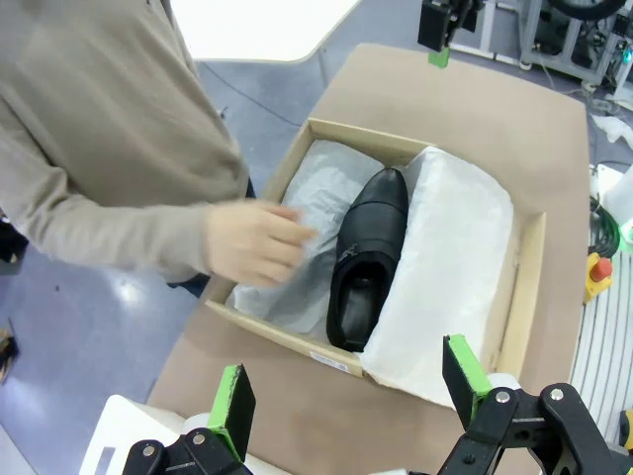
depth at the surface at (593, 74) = 163.7 cm
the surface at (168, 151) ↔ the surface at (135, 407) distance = 37.9 cm
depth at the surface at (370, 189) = 51.8 cm
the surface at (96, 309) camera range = 169.6 cm
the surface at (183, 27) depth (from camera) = 106.5 cm
